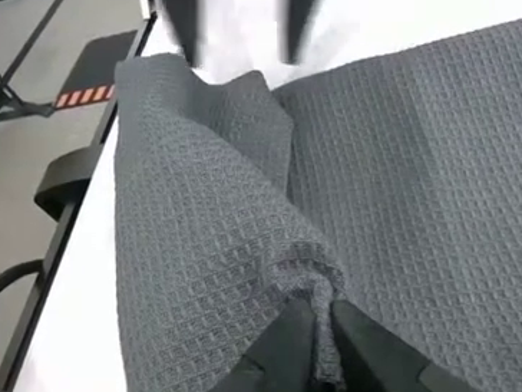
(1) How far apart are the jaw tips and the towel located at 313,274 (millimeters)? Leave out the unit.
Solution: 10
